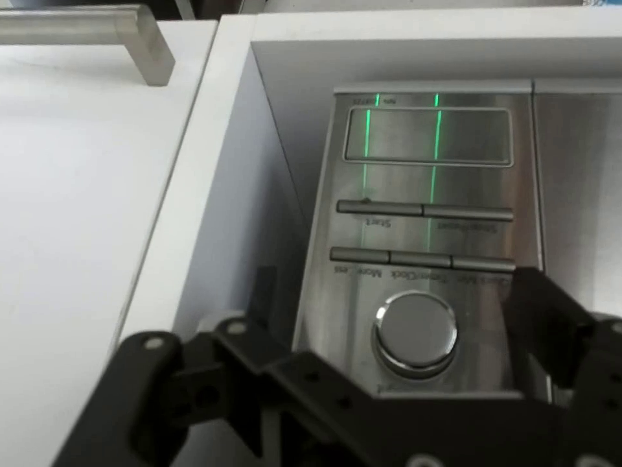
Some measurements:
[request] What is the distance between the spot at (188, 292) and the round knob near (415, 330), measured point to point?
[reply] around 8.8 cm
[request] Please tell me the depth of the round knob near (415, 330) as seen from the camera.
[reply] around 16.0 cm
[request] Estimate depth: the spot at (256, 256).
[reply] around 26.9 cm
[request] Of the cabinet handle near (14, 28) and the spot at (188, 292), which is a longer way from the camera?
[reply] the cabinet handle near (14, 28)
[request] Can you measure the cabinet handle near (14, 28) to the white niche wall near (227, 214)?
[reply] around 12.8 cm
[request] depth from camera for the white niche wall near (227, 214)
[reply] around 22.4 cm
